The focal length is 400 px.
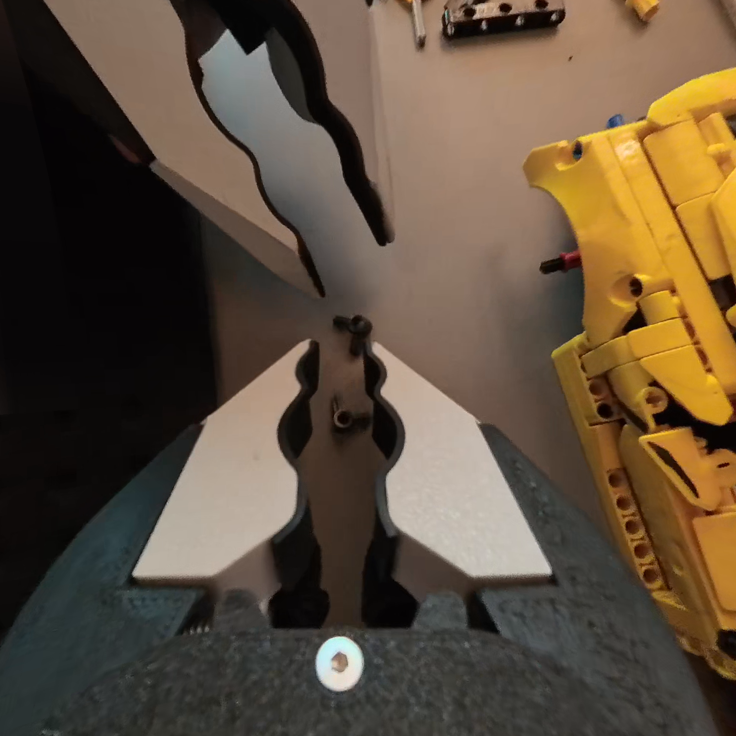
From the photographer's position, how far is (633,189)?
0.413 ft

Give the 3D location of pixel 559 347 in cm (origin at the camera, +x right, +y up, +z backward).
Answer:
(7.3, 0.7, -16.0)

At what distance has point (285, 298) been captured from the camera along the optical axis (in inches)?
6.69

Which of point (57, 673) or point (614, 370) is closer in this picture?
point (57, 673)

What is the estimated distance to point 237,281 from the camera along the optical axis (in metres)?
0.172

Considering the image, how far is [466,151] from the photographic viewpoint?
0.186m

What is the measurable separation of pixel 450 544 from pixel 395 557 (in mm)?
10

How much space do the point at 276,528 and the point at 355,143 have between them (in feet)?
0.366

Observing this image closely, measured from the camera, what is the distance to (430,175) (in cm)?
18.4

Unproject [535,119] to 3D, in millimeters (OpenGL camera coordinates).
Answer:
(74, 110, -189)

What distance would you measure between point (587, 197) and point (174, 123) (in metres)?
0.121

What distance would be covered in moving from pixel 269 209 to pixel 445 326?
0.269 ft

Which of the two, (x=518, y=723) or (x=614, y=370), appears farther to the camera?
(x=614, y=370)

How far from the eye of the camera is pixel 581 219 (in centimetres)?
13.1

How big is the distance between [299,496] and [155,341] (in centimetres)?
10.5

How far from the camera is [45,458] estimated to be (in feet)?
0.426

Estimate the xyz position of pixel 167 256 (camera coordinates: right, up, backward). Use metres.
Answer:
(-0.081, 0.044, -0.158)

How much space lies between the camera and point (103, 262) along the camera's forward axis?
0.151m

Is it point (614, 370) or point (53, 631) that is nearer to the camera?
point (53, 631)

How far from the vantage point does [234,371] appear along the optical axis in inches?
6.38

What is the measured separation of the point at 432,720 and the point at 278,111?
0.737 ft
